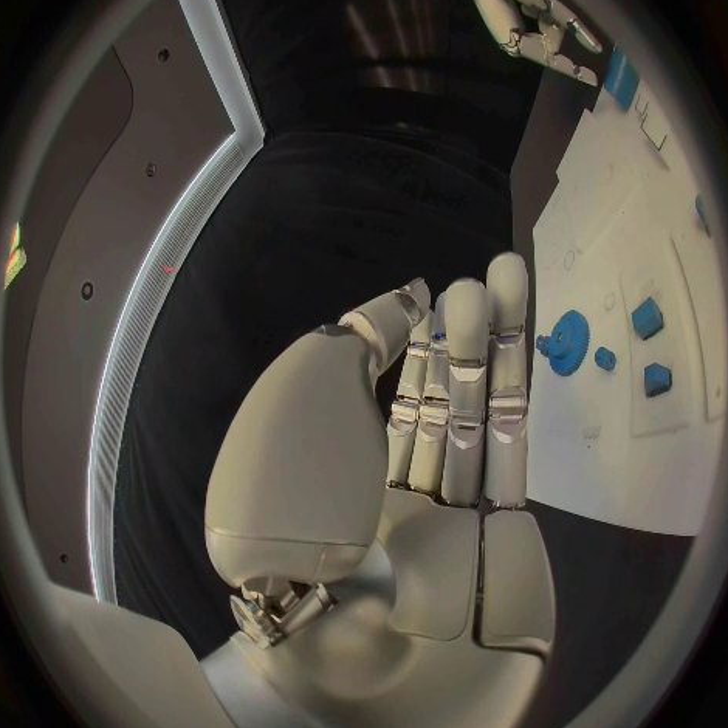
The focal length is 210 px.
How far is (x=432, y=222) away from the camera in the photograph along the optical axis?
72.6cm

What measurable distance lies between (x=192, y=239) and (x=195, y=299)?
387mm

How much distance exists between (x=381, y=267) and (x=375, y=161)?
0.508 m

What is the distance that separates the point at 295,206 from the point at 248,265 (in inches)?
11.81

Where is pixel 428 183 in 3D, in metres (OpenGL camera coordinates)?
(0.277, 0.630, -0.765)

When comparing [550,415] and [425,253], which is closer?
[550,415]

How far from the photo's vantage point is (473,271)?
666 millimetres

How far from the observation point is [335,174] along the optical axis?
844 millimetres

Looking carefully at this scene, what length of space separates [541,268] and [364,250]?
0.595 meters

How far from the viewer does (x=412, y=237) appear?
2.372ft

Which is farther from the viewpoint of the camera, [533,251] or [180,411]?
[180,411]

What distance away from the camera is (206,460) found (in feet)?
2.133

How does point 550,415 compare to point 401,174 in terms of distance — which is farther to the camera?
point 401,174

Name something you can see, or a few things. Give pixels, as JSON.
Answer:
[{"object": "gear", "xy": [569, 336]}]

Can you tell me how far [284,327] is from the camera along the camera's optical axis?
2.350 ft

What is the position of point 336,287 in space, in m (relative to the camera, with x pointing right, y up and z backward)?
(-0.096, 0.216, -0.721)

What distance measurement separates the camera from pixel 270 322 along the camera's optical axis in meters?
0.727

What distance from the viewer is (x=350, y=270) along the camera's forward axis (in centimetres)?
72.8
